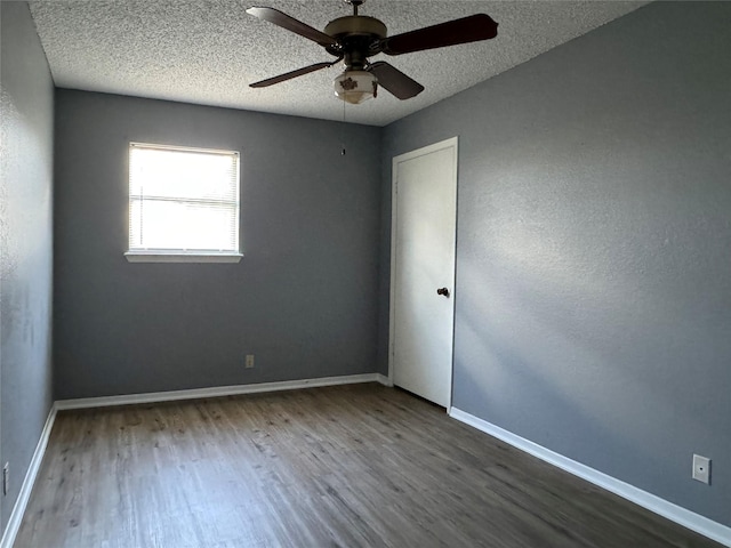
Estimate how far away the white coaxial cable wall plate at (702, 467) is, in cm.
246.5
